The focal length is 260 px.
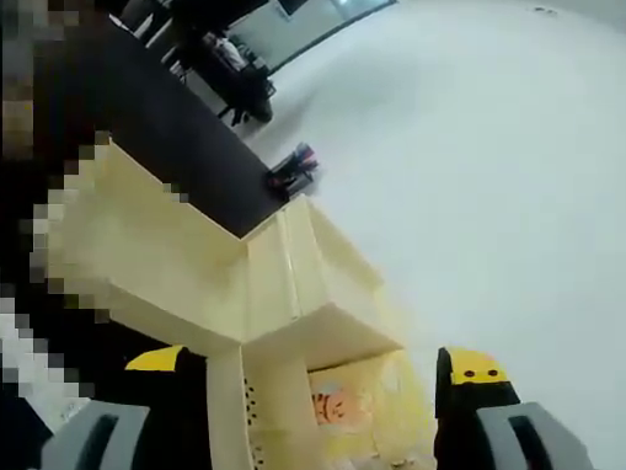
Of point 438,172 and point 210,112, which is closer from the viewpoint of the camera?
point 438,172

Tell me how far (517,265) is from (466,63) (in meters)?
0.729

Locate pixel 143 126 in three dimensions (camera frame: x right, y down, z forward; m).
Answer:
(-0.258, -0.164, 0.310)

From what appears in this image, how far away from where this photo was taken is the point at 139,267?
0.159 m

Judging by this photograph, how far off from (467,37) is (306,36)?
5.590 ft

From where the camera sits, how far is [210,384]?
7.79 inches

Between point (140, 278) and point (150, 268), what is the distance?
0.62 inches

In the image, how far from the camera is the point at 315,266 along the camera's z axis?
8.12 inches

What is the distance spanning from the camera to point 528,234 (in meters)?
0.297

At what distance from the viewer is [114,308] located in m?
0.146

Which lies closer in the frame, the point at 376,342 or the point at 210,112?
the point at 376,342

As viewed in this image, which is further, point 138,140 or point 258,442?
point 138,140

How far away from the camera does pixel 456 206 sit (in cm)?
40.7

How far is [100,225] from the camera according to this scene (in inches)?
5.59

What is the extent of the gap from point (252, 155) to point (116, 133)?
43.6cm

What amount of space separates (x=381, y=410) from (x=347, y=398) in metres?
0.039

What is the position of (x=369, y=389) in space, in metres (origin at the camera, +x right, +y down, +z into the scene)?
(0.058, 0.161, 0.233)

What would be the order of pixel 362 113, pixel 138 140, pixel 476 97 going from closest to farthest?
1. pixel 138 140
2. pixel 476 97
3. pixel 362 113

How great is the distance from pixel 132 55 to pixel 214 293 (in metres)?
0.528

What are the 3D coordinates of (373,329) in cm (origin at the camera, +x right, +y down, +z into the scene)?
(5.5, 8.7, 22.5)

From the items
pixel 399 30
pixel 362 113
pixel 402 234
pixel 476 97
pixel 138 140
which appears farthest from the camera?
pixel 399 30

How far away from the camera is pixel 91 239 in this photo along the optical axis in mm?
130

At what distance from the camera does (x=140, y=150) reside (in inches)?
11.26
